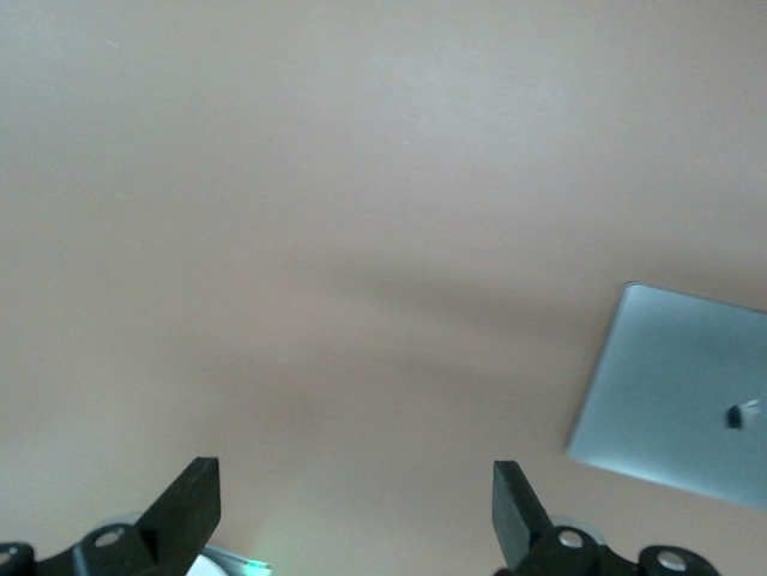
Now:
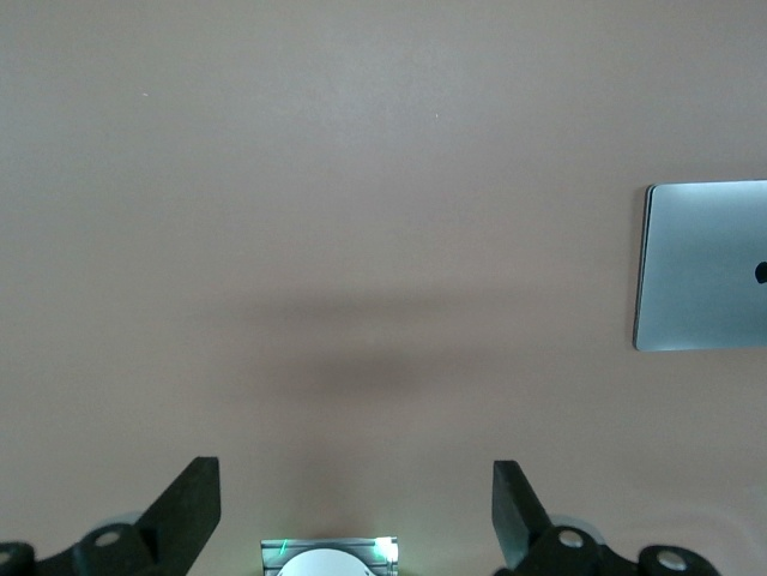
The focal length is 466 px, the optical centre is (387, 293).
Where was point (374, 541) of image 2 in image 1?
[247, 561]
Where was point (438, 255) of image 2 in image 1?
[373, 291]
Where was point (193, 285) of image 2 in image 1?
[122, 252]
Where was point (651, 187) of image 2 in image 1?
[629, 284]
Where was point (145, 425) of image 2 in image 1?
[51, 376]
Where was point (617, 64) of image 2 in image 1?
[623, 136]
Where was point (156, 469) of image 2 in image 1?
[53, 422]
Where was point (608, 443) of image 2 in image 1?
hidden
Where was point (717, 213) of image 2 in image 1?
[698, 333]
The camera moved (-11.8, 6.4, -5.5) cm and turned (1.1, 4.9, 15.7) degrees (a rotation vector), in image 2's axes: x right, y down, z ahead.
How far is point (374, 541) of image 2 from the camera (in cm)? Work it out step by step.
In image 1: (247, 561)
Lens distortion: small
Corrected for the turn = (247, 561) rotated by (-1.1, -4.9, -15.7) degrees = (284, 614)
Shift in x = 284 - 374 = -90 px
Pixels from centre = 284 - 387 = -103 px
Depth = (focal length * move right - pixels from centre * move ahead) / shift = (466 * (-11.8) - (-103) * (-5.5)) / (-90) = (-5498.8 - 566.5) / (-90) = -6065.3 / (-90) = 67.4 cm
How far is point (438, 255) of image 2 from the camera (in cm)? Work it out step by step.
In image 1: (373, 291)
Lens distortion: small
Corrected for the turn = (373, 291) rotated by (-1.1, -4.9, -15.7) degrees = (335, 309)
Shift in x = 335 - 438 = -103 px
Pixels from centre = 335 - 387 = -52 px
Depth = (focal length * move right - pixels from centre * move ahead) / shift = (466 * (-11.8) - (-52) * (-5.5)) / (-103) = (-5498.8 - 286) / (-103) = -5784.8 / (-103) = 56.2 cm
